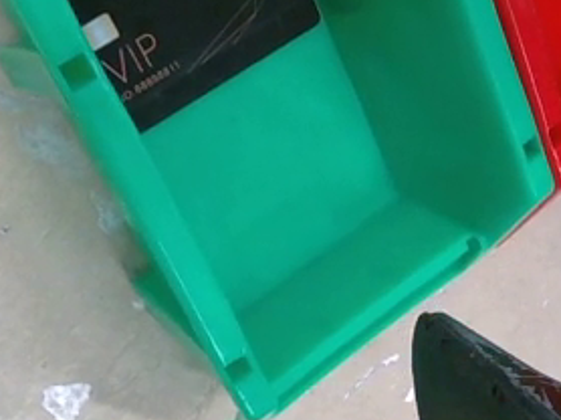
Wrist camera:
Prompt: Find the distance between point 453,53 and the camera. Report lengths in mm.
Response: 238 mm

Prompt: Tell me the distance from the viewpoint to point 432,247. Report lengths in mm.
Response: 283 mm

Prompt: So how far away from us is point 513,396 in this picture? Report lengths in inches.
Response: 4.0 in

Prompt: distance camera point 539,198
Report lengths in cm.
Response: 25.0 cm

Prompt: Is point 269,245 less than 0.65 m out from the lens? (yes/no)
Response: yes

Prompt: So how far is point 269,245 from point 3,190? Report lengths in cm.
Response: 9.9 cm

